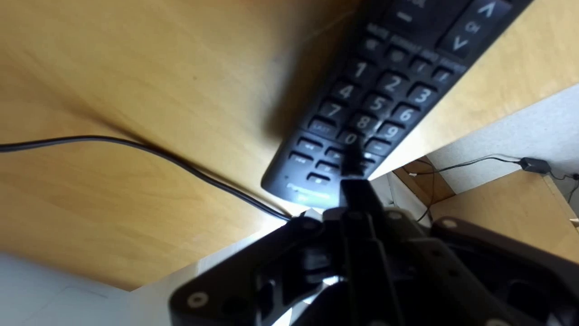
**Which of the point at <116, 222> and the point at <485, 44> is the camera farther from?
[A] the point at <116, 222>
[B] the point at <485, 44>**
A

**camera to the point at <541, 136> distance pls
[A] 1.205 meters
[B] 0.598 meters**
A

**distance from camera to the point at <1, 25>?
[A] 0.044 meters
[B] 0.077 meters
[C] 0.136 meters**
C

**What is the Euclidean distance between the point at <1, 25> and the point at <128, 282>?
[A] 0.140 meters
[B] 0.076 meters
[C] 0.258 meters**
C

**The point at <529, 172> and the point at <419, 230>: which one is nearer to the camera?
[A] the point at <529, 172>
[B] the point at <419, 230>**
B

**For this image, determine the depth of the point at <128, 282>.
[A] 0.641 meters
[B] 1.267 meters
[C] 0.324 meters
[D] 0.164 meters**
C

